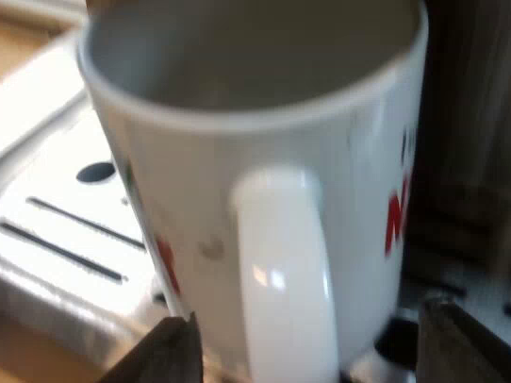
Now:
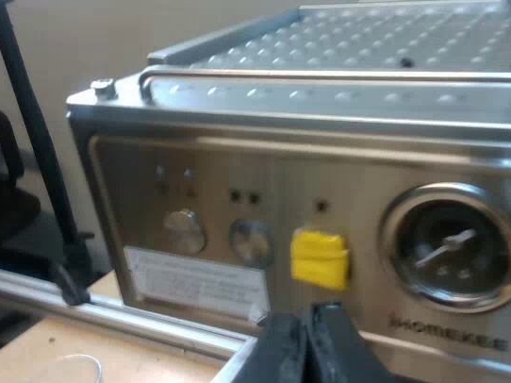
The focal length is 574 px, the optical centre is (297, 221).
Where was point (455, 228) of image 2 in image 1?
out of view
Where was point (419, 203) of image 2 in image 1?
out of view
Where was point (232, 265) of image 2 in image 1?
out of view
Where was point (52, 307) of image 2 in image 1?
out of view
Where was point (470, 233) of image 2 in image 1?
out of view
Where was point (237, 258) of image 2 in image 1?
out of view
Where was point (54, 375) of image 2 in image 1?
out of view
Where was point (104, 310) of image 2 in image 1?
out of view
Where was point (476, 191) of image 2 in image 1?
out of view
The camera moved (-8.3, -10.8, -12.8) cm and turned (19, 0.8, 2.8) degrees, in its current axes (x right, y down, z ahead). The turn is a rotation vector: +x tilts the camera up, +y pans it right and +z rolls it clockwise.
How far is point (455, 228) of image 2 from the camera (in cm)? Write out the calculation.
Match in image 1: out of view, so can't triangulate
Estimated depth ≈ 18.4 cm
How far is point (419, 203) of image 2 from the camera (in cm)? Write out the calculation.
Match in image 1: out of view, so can't triangulate
Estimated depth ≈ 18.3 cm
